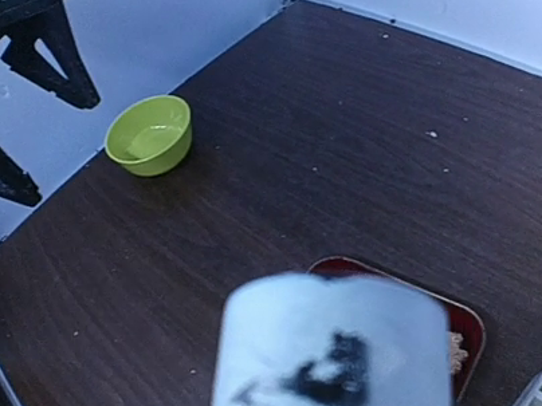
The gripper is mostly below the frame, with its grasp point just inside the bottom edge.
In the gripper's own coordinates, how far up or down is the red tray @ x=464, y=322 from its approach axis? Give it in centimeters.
down 18.3 centimeters
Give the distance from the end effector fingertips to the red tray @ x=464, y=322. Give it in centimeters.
29.7 centimeters
